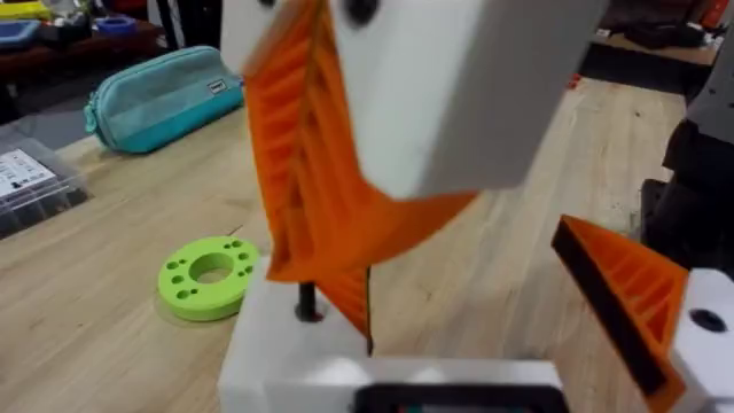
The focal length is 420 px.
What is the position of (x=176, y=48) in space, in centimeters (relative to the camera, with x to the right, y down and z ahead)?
(-121.0, -104.3, 269.1)

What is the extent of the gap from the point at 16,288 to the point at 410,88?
1.457 ft

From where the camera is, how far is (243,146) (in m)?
0.582

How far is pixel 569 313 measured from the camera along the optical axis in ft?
1.195

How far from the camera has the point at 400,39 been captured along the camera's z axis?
0.214 ft

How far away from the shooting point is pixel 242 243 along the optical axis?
392mm

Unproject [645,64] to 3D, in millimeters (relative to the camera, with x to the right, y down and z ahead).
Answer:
(648, -336, 962)

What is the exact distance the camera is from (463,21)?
6.0cm

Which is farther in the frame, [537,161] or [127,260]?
[537,161]

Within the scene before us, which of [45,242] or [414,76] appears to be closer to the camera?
[414,76]

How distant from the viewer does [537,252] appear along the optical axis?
426 millimetres

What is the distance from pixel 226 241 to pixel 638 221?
446 mm

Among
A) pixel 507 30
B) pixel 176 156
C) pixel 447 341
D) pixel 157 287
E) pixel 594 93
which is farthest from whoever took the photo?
pixel 594 93

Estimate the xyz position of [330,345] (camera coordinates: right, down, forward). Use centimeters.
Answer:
(-1.1, 4.6, 14.2)

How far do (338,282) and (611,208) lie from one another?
0.441m

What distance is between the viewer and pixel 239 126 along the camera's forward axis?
63.1 centimetres

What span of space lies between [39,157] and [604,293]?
57.8 centimetres

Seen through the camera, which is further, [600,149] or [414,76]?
[600,149]

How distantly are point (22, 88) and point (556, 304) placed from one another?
3325 millimetres

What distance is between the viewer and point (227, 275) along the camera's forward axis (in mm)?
383

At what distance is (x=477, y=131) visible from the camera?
0.069m

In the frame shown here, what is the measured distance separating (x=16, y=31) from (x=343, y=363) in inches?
63.02

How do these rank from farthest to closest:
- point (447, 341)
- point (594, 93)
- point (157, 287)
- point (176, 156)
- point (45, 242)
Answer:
1. point (594, 93)
2. point (176, 156)
3. point (45, 242)
4. point (157, 287)
5. point (447, 341)
